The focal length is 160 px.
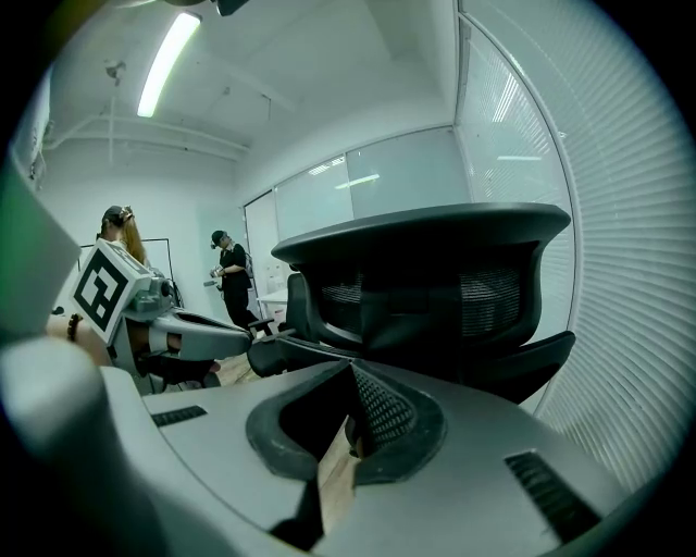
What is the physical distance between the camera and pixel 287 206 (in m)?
2.31

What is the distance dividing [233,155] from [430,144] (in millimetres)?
3714

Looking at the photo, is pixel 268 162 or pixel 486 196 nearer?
pixel 486 196

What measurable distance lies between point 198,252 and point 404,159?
3399 millimetres

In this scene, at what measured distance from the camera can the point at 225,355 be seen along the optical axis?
6.87 inches

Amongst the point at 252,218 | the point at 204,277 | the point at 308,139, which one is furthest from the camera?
the point at 252,218

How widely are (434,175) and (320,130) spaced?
174.5cm

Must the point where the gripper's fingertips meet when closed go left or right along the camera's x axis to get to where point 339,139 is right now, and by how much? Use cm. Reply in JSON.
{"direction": "left", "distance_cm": 11.8}

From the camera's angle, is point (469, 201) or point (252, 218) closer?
point (469, 201)

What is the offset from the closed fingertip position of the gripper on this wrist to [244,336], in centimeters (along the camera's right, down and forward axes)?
(-13.5, 2.6, 8.7)

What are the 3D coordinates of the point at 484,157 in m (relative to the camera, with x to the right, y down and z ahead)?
(1.004, -0.900, 0.845)

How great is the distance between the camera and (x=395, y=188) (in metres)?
1.64

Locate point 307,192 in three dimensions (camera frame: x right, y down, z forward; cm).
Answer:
(-59.3, -121.5, 212.4)

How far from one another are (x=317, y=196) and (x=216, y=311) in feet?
8.49

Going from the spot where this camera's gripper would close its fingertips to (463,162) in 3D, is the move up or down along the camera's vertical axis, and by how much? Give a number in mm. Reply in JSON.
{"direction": "up", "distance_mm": 1235}

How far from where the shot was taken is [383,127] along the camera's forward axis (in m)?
1.54

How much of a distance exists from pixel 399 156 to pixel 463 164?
2.285 ft

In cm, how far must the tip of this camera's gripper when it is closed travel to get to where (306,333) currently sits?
128.2

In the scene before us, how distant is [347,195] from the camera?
6.177ft

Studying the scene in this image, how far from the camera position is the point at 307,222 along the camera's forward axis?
7.223ft

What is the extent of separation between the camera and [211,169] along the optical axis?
92.43 inches

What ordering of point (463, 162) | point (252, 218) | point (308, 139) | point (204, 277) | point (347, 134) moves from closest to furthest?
point (463, 162) → point (347, 134) → point (308, 139) → point (204, 277) → point (252, 218)

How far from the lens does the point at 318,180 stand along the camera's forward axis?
79.58 inches

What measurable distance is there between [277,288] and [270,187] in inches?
68.43

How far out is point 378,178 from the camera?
1.70 meters

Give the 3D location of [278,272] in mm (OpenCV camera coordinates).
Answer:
(-1177, -95, 2622)

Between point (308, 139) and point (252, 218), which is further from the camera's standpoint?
point (252, 218)
